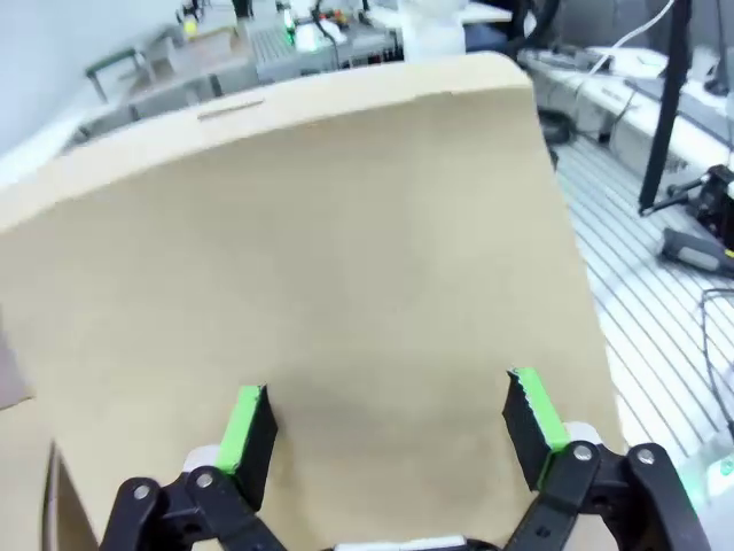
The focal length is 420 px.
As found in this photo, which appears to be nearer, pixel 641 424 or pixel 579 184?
pixel 641 424

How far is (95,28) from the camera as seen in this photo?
201.4cm

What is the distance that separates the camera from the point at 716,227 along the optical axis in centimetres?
52.4

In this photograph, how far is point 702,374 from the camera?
0.387 m

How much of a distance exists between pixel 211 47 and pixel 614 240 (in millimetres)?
1577

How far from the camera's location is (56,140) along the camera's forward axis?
95.9 centimetres

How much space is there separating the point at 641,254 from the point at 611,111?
1.099ft

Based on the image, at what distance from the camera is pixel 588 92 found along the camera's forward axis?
2.367 ft

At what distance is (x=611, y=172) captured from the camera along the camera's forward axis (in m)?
0.689

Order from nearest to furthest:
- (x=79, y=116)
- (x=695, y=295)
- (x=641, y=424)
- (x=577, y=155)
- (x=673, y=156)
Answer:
1. (x=641, y=424)
2. (x=695, y=295)
3. (x=673, y=156)
4. (x=577, y=155)
5. (x=79, y=116)

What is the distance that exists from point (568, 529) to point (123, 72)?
2130 mm

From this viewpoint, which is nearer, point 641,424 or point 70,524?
point 70,524

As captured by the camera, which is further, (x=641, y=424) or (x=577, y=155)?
(x=577, y=155)

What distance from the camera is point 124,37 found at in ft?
7.020

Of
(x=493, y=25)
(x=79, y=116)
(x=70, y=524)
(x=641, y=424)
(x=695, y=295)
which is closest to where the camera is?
(x=70, y=524)

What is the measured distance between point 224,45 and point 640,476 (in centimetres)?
176.9

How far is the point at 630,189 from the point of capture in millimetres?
647

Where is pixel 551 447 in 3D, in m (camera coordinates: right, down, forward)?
(0.047, 0.042, 0.093)

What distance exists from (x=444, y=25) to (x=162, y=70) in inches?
51.53

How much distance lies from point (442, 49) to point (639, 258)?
0.470m

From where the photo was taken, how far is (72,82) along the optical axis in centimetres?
214.5

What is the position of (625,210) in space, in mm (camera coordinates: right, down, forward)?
(443, -121, 610)

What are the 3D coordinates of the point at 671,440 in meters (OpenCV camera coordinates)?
(0.335, 0.174, 0.346)
